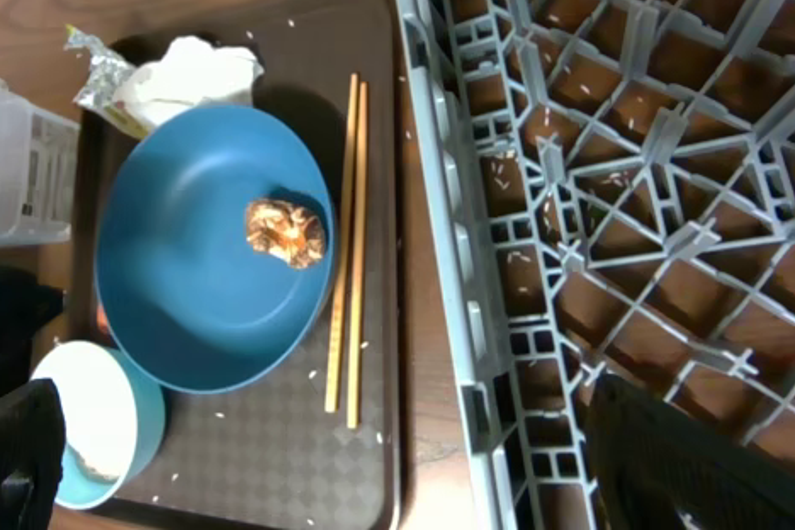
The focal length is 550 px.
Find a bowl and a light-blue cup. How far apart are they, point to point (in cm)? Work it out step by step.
Bowl: pixel (211, 308), depth ≈ 42.9 cm
Light-blue cup: pixel (109, 394), depth ≈ 41.9 cm
Offset across the image ≈ 10.0 cm
Depth offset = 42.9 − 41.9 = 1.0 cm
Distance = √(offset across the image² + depth offset²) = √(10.0² + 1.0²) = 10.0 cm
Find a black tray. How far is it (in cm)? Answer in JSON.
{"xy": [272, 467], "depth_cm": 38.8}
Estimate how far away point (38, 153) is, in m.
0.466
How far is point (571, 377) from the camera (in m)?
0.311
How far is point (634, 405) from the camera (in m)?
0.080
